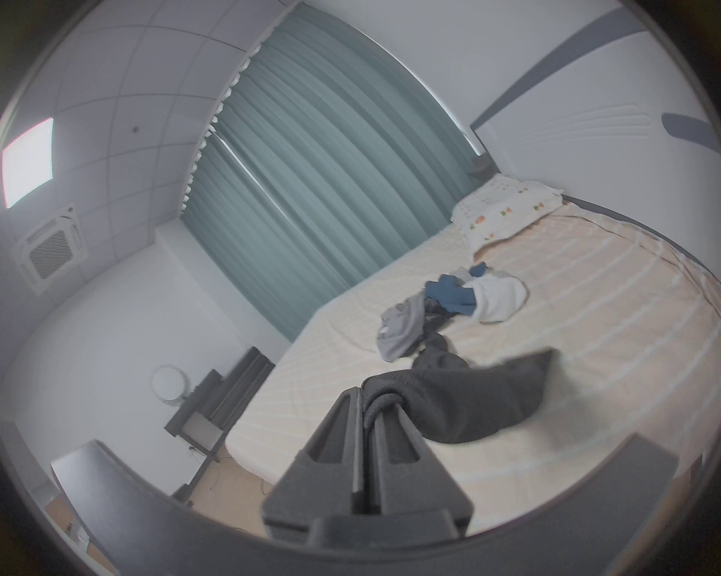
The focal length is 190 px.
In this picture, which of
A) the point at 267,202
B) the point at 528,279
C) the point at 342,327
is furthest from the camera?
the point at 267,202

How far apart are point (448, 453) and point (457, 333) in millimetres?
309

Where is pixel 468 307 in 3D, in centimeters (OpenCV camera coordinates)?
(28.1, 5.0, 46.1)

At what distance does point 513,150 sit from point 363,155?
44.46 inches

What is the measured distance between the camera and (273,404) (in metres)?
0.915

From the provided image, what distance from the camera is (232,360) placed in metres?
2.509

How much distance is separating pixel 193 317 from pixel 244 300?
2.714ft

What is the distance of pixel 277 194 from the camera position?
5.831 ft

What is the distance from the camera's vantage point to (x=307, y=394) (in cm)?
77.3

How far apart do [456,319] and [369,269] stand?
1.453m

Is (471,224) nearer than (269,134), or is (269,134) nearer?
(471,224)

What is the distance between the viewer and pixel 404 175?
141.9 centimetres

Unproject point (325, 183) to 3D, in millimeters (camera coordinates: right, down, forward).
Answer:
(-304, -945, 1612)

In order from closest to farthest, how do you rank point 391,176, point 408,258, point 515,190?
point 515,190
point 408,258
point 391,176

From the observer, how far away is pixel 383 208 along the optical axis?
1.607 metres

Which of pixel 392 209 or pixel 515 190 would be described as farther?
pixel 392 209

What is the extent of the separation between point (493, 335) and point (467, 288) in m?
0.136

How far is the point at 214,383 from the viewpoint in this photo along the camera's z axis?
194.4 centimetres

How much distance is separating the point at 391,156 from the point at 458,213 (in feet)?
2.527

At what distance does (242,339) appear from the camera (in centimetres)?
261.5

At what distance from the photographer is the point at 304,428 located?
596 millimetres

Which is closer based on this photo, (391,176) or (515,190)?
(515,190)

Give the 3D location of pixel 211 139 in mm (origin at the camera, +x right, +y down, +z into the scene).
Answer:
(-1736, -1750, 1576)
